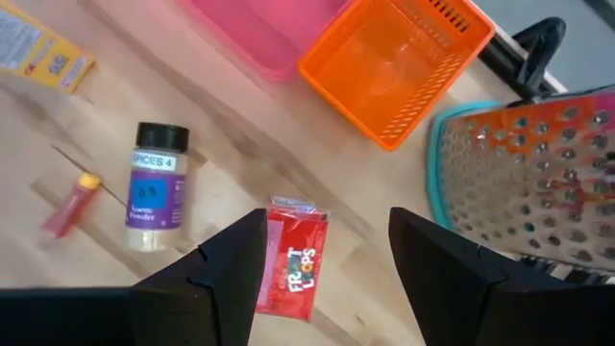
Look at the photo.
Query: From the camera's view, would pushing the metal grater on its right side make it slide toward the spice jar?
Result: yes
Query: Is more or less of the metal grater found on the photo's right half than on its left half?
Result: more
Query: Would the spice jar survive a crop that discards everything to the left of the gripper?
Result: no
